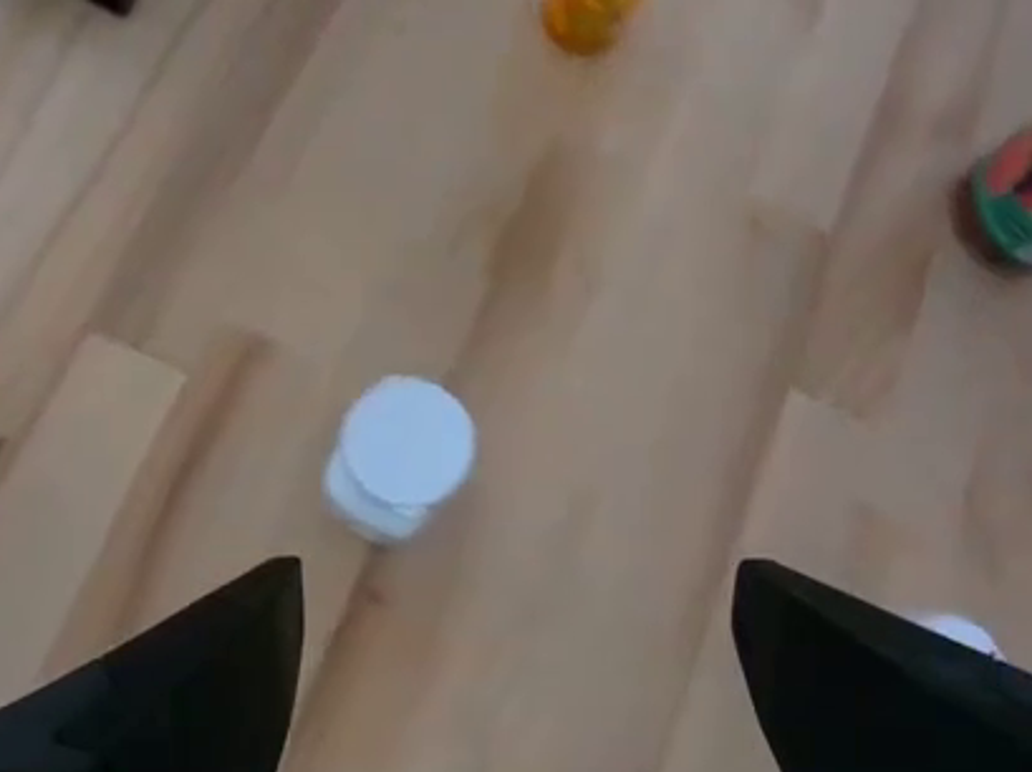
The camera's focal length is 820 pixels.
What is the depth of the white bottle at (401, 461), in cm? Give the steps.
Real size: about 4.0 cm
Edges: (349, 409), (444, 504)
Size in the image = sqrt((444 - 349)^2 + (504 - 409)^2) = 134 px
Depth = focal length * real size / size in the image = 820 * 4.0 / 134 = 24.5 cm
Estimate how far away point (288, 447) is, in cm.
32.1
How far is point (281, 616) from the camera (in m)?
0.09
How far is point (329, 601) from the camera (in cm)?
31.4
